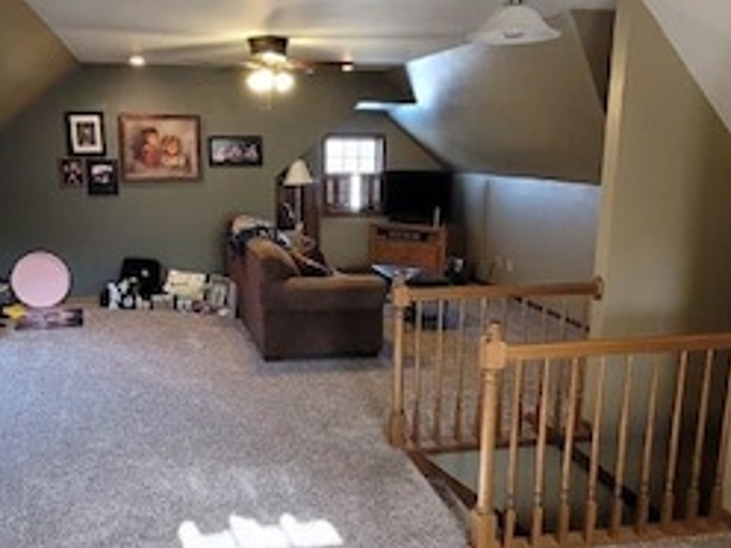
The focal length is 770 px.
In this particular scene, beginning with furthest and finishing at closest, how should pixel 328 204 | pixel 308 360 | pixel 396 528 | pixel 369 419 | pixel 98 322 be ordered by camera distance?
pixel 328 204 → pixel 98 322 → pixel 308 360 → pixel 369 419 → pixel 396 528

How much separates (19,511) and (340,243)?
632 centimetres

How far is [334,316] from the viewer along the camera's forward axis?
5.29m

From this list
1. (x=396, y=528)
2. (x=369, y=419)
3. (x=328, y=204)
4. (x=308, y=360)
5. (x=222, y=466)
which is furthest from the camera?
(x=328, y=204)

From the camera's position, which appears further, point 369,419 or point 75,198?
point 75,198

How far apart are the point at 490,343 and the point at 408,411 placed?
1.74m

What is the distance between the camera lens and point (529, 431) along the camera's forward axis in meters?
4.22

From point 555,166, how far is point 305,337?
2693mm

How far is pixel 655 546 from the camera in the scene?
2.83 m

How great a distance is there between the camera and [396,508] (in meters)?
3.08

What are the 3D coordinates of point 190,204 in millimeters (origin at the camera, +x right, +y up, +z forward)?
(-1722, 655, 7488)

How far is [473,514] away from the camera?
280 cm

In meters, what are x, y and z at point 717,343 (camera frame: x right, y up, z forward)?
(1.32, -0.27, 2.96)

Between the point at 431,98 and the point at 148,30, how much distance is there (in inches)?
123

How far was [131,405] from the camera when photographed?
4286 millimetres

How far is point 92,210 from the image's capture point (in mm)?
7236

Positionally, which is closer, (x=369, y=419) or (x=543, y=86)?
(x=369, y=419)

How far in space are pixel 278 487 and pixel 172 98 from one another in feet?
16.2

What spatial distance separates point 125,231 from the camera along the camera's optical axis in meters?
7.35

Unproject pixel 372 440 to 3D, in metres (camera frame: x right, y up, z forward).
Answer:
(0.03, -0.85, 3.83)

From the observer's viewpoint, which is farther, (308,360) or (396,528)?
(308,360)

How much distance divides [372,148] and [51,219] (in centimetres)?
365

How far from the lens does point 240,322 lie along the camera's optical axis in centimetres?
643
